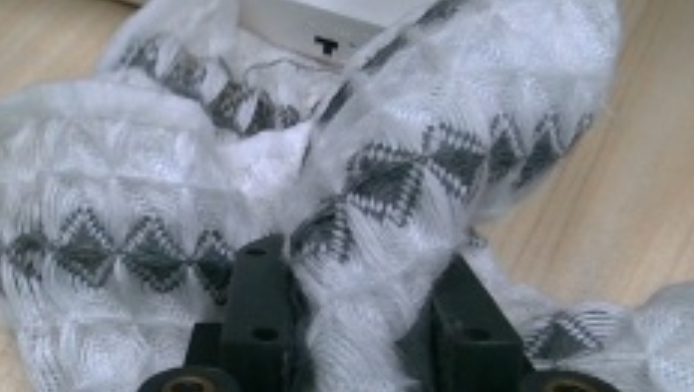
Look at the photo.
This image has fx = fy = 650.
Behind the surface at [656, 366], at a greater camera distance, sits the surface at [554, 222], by 57 mm.
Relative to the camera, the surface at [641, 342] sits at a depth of 84 mm.
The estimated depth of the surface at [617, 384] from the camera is 82 mm.
